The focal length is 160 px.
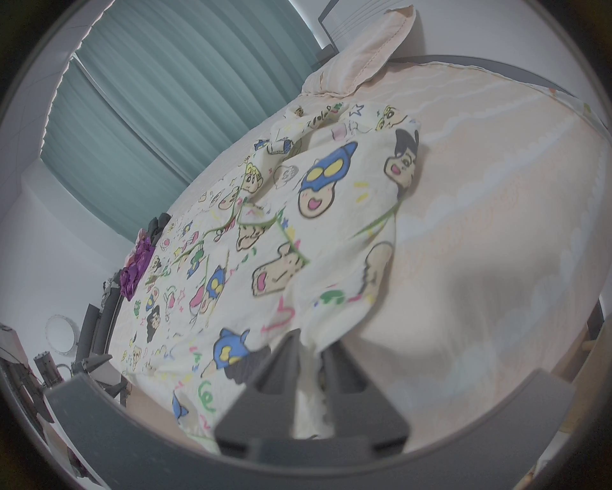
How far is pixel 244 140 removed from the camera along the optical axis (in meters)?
0.770

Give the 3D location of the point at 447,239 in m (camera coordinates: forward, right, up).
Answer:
(0.075, 0.080, 0.003)

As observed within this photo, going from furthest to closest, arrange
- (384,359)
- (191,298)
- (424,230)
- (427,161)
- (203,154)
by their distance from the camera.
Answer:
(203,154) → (191,298) → (427,161) → (424,230) → (384,359)

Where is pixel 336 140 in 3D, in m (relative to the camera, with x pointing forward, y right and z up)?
(0.179, 0.037, 0.127)

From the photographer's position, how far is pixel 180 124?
1.054 metres

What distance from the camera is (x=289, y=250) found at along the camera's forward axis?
0.110 m

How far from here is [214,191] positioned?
0.366 m

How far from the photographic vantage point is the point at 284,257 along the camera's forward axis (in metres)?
0.110

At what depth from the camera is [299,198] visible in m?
0.113

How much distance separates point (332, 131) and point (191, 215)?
1.243ft

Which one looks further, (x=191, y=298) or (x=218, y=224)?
(x=218, y=224)

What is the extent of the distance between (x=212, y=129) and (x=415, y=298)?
69.93 inches

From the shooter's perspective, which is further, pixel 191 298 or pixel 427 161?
pixel 191 298

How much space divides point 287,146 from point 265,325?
0.199 metres

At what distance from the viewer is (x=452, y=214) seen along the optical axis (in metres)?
0.080

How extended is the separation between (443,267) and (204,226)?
1.063 feet

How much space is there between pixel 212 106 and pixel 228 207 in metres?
1.553

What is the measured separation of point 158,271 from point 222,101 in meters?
1.508

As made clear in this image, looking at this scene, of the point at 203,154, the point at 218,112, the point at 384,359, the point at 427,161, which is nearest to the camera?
the point at 384,359

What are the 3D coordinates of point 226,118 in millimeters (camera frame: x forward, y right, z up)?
(1136, -698, 1110)

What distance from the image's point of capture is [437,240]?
0.256ft

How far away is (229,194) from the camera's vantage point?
26.9cm

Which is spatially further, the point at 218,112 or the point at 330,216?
the point at 218,112
